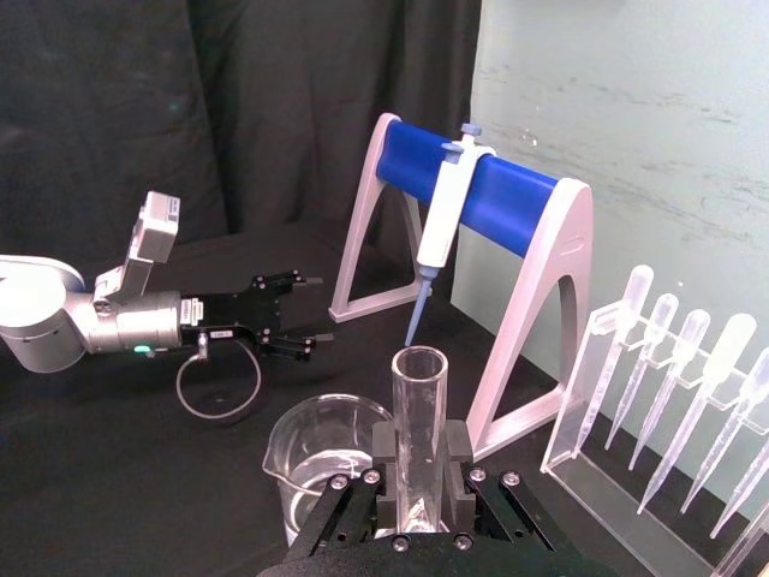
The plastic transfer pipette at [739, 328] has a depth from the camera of 29.1 centimeters.
